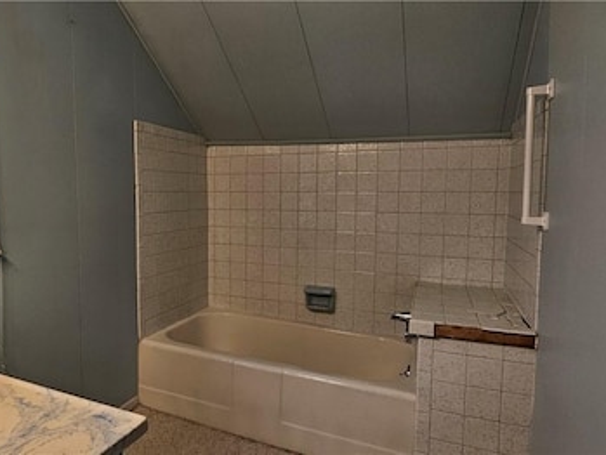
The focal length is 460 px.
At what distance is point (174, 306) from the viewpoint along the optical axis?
2.66m

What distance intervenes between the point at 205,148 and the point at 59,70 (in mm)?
1247

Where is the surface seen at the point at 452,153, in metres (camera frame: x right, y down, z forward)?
(0.78, -0.40, 2.65)

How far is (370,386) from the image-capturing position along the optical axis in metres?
2.03

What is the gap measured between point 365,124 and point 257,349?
1534 millimetres

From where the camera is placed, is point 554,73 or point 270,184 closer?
point 554,73

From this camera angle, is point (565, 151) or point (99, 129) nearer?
point (565, 151)

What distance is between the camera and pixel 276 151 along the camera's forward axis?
288cm

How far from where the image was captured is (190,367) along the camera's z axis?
2275 millimetres

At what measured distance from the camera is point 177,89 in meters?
2.52

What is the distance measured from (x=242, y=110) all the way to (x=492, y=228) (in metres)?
1.50

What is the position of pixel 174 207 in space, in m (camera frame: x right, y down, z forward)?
(-0.76, -0.12, 2.60)

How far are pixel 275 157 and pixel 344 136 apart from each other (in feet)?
1.46

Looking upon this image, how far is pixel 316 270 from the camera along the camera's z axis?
2.89 metres

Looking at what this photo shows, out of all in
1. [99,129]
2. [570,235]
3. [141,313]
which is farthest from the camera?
[141,313]

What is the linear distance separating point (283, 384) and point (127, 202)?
116cm

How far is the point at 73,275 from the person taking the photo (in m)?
1.88

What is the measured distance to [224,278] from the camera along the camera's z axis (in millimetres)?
3043

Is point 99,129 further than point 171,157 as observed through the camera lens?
No

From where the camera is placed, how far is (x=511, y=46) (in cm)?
208

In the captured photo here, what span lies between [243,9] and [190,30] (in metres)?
0.31

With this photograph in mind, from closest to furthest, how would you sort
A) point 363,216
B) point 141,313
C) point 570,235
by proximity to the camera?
point 570,235, point 141,313, point 363,216

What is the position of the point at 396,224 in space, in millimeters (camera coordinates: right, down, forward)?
(515, -15, 2762)
